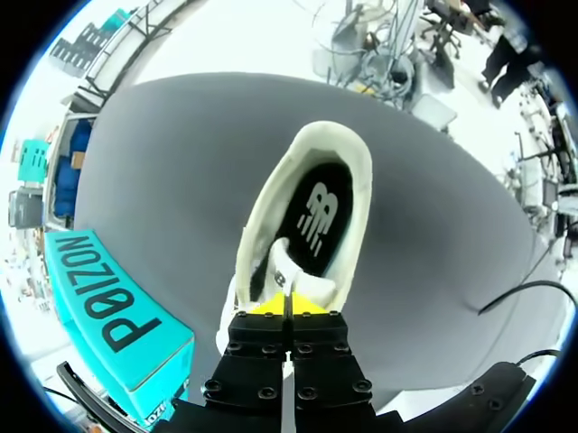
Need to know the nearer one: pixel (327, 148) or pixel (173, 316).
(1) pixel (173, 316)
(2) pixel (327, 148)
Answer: (2) pixel (327, 148)
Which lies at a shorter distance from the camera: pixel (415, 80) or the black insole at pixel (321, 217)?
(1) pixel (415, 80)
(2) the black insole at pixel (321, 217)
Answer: (2) the black insole at pixel (321, 217)
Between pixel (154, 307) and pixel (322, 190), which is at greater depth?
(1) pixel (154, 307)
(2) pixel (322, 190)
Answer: (1) pixel (154, 307)
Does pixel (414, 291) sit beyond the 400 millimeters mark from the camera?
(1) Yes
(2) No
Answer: (2) No
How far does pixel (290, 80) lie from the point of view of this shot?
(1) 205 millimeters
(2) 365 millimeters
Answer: (1) 205 millimeters
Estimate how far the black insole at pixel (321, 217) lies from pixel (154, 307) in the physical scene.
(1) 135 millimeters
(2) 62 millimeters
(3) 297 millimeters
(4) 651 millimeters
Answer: (3) 297 millimeters
